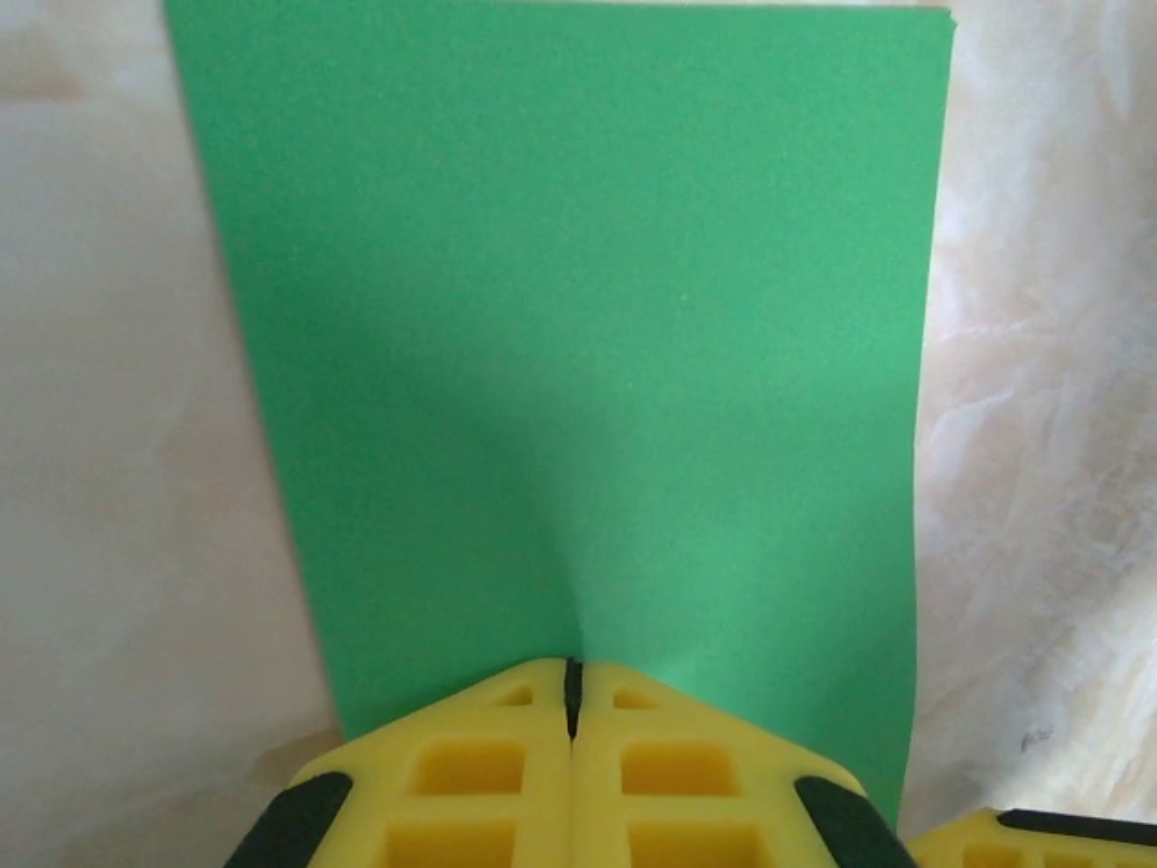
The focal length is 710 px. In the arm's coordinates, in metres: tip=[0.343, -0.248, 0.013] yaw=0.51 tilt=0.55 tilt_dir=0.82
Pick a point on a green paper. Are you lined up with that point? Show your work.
Green paper: pixel (581, 266)
Spot straight below the gripper: (566, 692)
Error right in the image ≈ 0.000 m
Error up in the image ≈ 0.056 m
Image right, in the arm's axes = (cos(yaw), sin(yaw)) = (cos(0.51), sin(0.51)) = (0.873, 0.488)
Image up, in the arm's axes = (-sin(yaw), cos(yaw)) = (-0.488, 0.873)
Move = error right × image right + error up × image up = 0.000 × (0.873, 0.488) + 0.056 × (-0.488, 0.873) = (-0.027, 0.049) m
Goal = tip + move = (0.343, -0.248) + (-0.027, 0.049) = (0.316, -0.199) m
Length of the move = √((-0.027)² + 0.049²) = 0.056 m
Lined up (within 0.02 m)? 0.056 ≥ 0.02, so no
